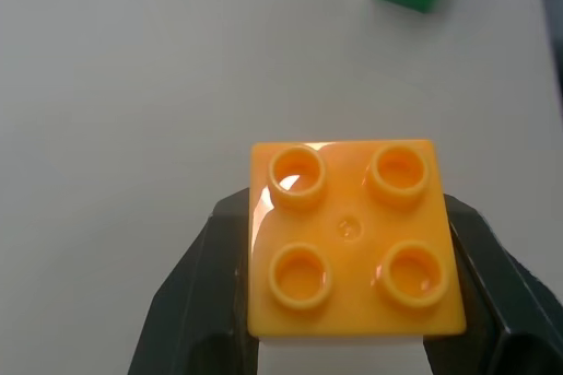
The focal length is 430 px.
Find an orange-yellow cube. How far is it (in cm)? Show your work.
Location: (352, 248)
Opposite edges: (249, 240), (449, 236)
Size in pixels = sqrt((449 - 249)^2 + (240 - 236)^2) = 200 px
True size ≈ 3.3 cm
Distance = focal length * true size / size in pixels = 430 * 3.3 / 200 = 7.1 cm
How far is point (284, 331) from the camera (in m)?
0.066
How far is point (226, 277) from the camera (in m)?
0.065
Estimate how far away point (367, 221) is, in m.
0.072
